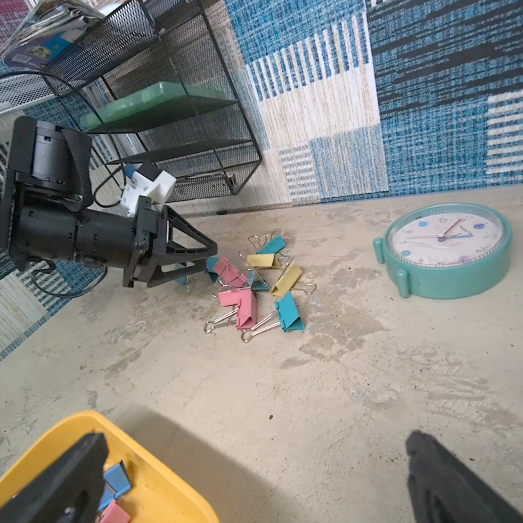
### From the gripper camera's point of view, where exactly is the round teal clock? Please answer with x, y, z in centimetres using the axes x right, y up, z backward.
20.6, 2.5, -35.1

